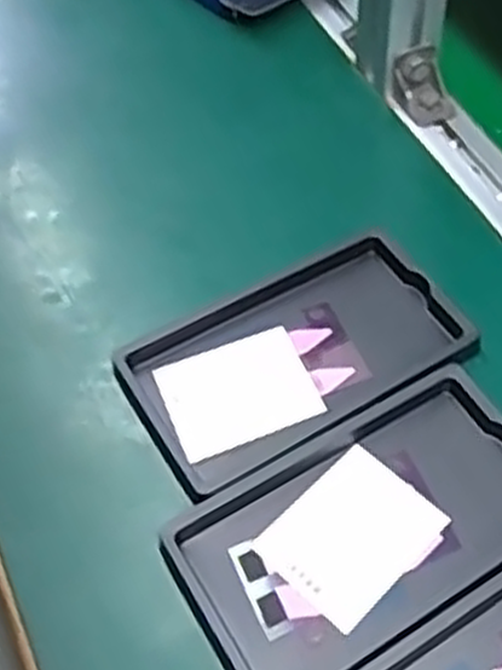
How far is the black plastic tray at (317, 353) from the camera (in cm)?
44.9
